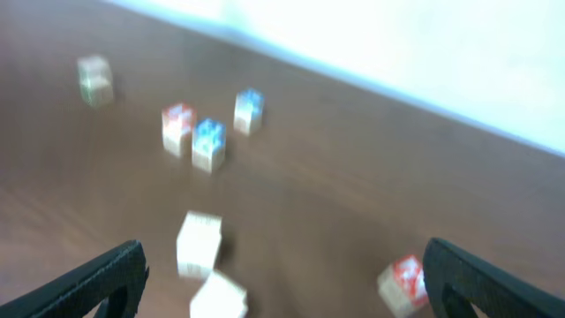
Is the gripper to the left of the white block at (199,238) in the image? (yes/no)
no
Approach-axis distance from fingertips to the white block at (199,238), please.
0.113 metres
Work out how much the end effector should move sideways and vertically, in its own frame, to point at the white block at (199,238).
left: 0.067 metres and down: 0.087 metres
